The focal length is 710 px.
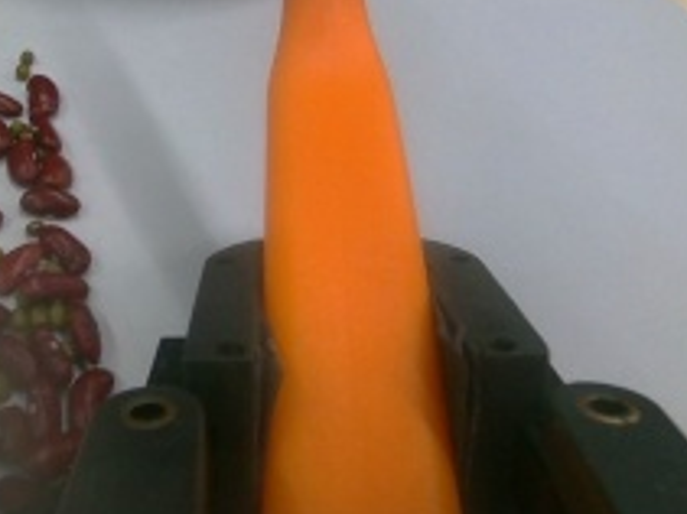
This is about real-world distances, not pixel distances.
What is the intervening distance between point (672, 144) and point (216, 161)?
16.3 centimetres

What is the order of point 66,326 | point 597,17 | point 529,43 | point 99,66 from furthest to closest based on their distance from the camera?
point 597,17
point 529,43
point 99,66
point 66,326

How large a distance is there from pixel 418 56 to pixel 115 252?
0.141 meters

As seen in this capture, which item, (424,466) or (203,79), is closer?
(424,466)

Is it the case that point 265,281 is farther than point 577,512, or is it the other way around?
point 265,281

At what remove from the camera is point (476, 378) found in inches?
3.05

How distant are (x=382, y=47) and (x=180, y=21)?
7.3 cm

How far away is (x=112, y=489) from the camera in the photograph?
0.059 metres

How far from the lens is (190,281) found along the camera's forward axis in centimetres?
17.0

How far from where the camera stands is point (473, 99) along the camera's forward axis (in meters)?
0.250

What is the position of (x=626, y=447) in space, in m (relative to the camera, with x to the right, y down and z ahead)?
(0.026, 0.017, 0.067)

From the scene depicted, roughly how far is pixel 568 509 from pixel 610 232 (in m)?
0.167

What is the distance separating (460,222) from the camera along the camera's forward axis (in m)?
0.207

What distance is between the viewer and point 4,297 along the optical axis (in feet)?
0.504

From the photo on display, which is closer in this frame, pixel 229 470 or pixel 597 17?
pixel 229 470

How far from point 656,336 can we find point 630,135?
0.091 metres

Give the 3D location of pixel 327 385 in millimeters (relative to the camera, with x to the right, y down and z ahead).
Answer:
(-2, 15, 82)

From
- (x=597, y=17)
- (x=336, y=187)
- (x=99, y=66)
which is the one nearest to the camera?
(x=336, y=187)

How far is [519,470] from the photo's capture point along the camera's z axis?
79 millimetres

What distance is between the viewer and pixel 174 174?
0.191 meters

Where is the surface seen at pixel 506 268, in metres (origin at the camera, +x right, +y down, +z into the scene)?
(0.044, 0.003, 0.200)

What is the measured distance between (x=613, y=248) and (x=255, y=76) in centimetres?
12.2

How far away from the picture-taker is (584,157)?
242 mm
